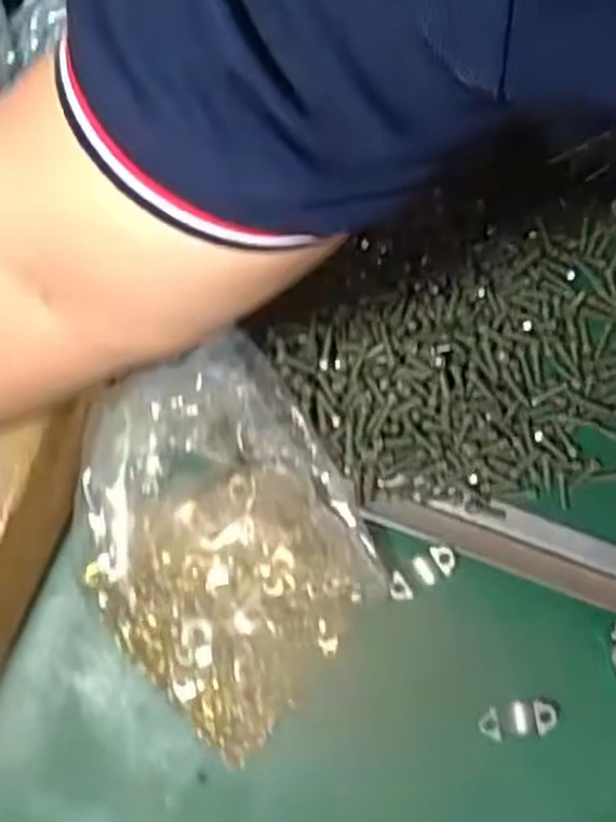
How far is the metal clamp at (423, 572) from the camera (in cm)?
51.2
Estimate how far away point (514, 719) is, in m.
0.494
